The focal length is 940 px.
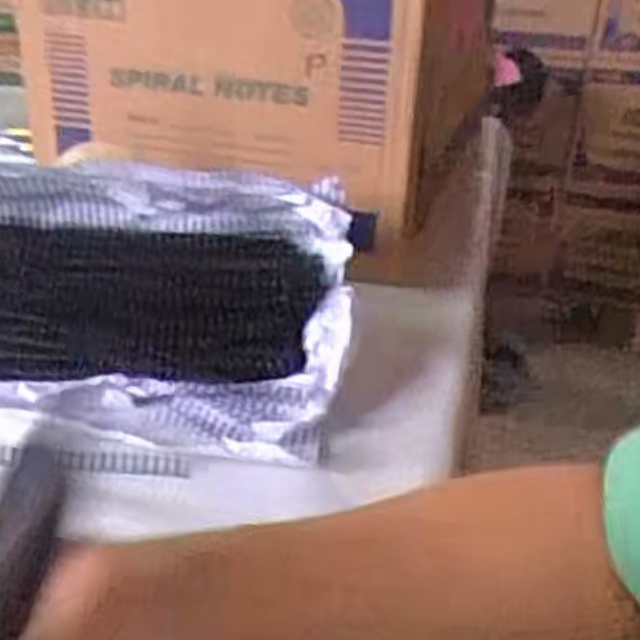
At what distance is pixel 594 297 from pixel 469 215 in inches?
51.14

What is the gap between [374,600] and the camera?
12.00 inches

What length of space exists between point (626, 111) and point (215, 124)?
138.4 cm

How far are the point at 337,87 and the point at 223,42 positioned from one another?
0.091 meters

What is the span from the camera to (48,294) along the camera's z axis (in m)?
0.604

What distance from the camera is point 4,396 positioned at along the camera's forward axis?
54.7 centimetres

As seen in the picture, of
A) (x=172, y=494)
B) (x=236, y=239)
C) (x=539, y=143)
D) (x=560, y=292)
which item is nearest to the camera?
(x=172, y=494)

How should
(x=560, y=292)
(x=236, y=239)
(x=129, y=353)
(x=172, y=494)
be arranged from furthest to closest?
(x=560, y=292) > (x=236, y=239) > (x=129, y=353) > (x=172, y=494)

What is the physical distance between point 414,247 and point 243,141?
0.619ft

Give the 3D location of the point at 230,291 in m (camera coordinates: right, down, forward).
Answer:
(-0.057, -0.018, 0.599)

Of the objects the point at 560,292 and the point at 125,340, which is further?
the point at 560,292

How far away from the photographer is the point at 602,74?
2015 millimetres

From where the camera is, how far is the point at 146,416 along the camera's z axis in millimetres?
564

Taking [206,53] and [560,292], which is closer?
[206,53]

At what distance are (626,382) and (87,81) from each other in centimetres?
178.7

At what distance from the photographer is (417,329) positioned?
2.271ft

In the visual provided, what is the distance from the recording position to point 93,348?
58.6 centimetres

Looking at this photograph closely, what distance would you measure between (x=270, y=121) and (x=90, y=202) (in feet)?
0.517

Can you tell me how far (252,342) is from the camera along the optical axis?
59.3cm

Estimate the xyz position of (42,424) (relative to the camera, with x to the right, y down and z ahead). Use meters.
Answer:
(-0.159, 0.060, 0.527)

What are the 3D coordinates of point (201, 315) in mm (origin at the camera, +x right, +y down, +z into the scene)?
(-76, -3, 598)

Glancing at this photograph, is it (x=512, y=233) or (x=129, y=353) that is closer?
(x=129, y=353)

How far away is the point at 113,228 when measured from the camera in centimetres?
64.7
